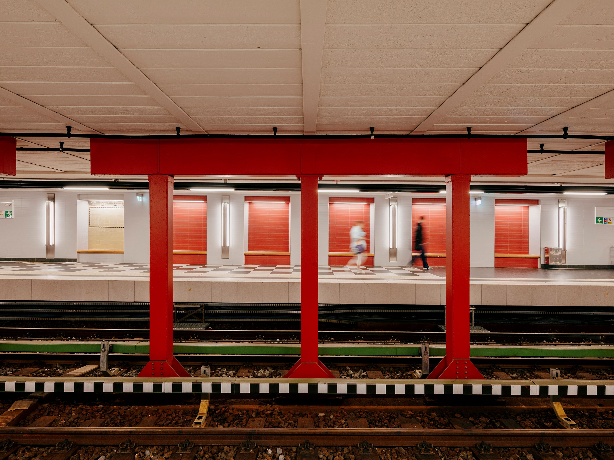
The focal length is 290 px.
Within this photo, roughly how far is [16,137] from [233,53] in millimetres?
4681

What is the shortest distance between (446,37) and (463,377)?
13.8 ft

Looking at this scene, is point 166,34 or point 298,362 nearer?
point 166,34

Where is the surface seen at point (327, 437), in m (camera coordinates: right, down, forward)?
(0.23, 2.42, 3.37)

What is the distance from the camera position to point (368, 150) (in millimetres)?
4152

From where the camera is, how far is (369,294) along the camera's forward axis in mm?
7809

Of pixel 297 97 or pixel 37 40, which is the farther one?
pixel 297 97

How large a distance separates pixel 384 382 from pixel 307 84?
12.1ft

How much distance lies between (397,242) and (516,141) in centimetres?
871

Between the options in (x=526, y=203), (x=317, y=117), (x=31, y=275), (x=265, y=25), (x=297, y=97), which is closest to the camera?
(x=265, y=25)

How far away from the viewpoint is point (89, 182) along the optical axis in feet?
31.8

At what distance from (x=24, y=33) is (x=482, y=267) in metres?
14.7

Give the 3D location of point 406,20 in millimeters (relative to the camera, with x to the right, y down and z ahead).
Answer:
(660, -1384, 1910)

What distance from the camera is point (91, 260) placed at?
13023mm

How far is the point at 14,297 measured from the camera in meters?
8.14

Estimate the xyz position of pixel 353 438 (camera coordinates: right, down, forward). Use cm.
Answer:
(54, 242, 335)

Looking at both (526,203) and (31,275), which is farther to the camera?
(526,203)

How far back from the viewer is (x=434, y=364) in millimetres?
5133

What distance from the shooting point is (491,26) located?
195cm

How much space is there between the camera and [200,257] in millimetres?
12852

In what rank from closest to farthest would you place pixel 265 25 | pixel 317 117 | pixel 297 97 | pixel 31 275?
pixel 265 25
pixel 297 97
pixel 317 117
pixel 31 275

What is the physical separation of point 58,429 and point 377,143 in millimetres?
5374

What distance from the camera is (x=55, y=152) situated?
5.76m
